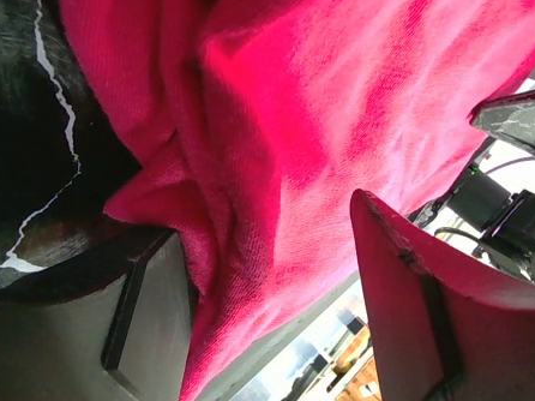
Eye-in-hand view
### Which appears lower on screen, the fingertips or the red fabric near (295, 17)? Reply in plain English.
The fingertips are lower in the camera image.

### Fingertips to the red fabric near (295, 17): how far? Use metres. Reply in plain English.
Measured from the fingertips, the red fabric near (295, 17) is 0.078 m away.

